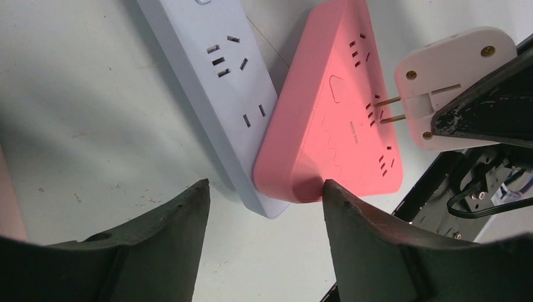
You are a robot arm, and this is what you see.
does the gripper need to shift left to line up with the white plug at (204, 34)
Yep
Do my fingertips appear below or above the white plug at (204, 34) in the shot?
Below.
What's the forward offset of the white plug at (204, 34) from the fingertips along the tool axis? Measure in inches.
About 1.8 inches.
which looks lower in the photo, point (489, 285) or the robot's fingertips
Point (489, 285).
